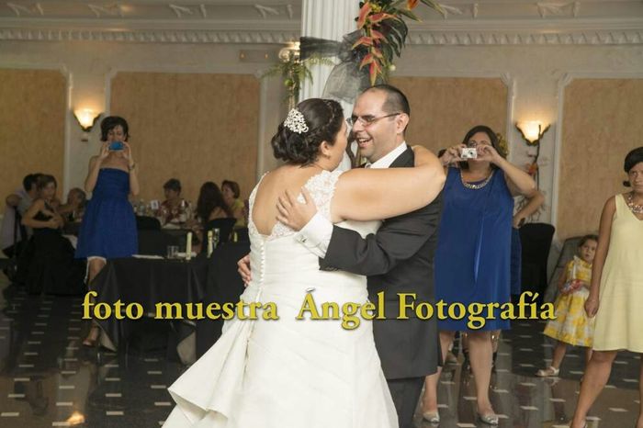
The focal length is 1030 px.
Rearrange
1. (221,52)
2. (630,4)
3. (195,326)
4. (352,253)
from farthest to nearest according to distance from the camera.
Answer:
1. (221,52)
2. (630,4)
3. (195,326)
4. (352,253)

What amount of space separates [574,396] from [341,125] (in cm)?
428

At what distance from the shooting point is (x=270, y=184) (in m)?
3.23

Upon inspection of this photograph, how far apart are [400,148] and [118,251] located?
526cm

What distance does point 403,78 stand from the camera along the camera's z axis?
45.4 ft

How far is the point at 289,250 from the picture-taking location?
3.18 metres

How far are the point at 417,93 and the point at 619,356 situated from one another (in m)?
5.75

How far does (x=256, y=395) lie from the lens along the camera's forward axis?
3.15m

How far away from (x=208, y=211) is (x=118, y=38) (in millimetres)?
5085

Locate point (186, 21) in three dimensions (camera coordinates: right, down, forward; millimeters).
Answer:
(-1907, -2727, 14641)

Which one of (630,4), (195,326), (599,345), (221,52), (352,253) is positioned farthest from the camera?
(221,52)

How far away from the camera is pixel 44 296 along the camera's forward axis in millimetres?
11578

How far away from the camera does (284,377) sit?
3145 mm

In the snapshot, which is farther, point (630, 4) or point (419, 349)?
point (630, 4)

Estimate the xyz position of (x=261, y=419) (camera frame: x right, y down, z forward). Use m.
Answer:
(-0.18, 0.62, 3.13)

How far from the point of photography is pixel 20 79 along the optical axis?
611 inches

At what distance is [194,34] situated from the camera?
14.8 meters

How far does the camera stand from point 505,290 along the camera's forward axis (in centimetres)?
585

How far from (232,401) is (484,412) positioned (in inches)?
119

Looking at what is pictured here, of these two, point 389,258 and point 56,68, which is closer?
point 389,258

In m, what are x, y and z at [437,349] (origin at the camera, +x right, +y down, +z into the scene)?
(0.41, 0.48, 3.68)

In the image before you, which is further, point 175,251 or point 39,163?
point 39,163

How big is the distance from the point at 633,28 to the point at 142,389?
8.60 m
